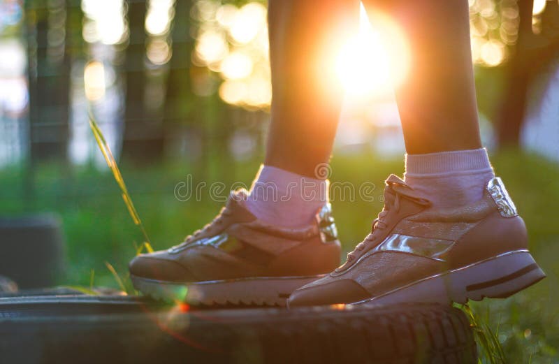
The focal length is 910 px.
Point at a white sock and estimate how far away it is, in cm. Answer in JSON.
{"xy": [450, 176], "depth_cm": 93.4}
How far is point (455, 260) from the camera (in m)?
0.918
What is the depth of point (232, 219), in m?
1.108
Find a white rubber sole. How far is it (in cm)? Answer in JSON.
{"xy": [469, 282], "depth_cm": 91.7}
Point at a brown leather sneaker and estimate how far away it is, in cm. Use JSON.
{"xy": [432, 253], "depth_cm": 92.1}
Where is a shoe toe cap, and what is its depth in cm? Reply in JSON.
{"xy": [328, 293], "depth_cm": 92.4}
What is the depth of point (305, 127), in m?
1.088
